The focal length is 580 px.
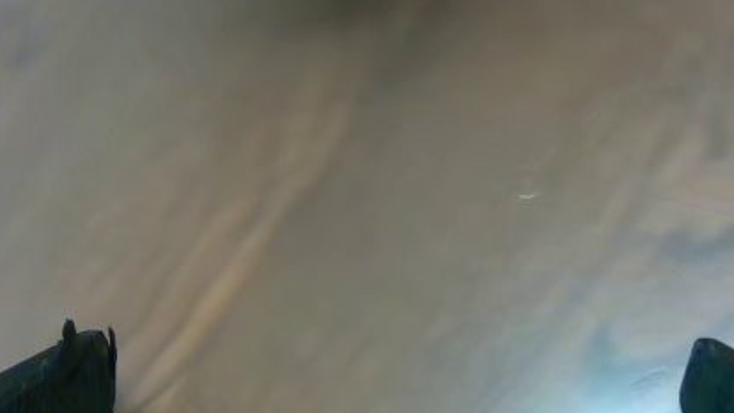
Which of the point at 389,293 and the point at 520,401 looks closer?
the point at 520,401

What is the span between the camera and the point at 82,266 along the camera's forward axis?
42.3 centimetres

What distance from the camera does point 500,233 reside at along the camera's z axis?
312 millimetres

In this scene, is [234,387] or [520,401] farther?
[234,387]

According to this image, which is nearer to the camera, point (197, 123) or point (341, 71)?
point (341, 71)

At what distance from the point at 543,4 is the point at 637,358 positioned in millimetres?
192

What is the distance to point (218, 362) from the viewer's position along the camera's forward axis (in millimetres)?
380

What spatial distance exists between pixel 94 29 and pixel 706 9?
39.6cm

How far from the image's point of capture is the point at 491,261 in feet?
1.033

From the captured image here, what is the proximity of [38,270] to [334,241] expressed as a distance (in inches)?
9.53

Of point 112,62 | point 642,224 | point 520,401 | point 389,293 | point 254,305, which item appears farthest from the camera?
point 112,62

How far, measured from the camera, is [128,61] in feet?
1.335

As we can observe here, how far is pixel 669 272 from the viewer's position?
0.282 m

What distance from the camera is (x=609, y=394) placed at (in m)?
0.294

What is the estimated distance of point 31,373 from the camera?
0.263 ft

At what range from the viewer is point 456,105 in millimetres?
320

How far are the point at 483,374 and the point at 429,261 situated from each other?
0.068m

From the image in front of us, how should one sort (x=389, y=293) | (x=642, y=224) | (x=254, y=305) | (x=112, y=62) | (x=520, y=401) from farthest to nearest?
(x=112, y=62), (x=254, y=305), (x=389, y=293), (x=520, y=401), (x=642, y=224)

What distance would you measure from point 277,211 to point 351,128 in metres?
0.071

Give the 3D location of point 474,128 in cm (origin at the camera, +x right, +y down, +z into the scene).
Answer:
(6.0, -4.4, 31.7)

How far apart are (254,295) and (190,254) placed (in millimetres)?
54

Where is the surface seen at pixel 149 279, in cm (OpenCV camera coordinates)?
(-14.7, 4.9, 40.1)

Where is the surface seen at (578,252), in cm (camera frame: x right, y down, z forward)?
(11.1, 2.4, 29.8)
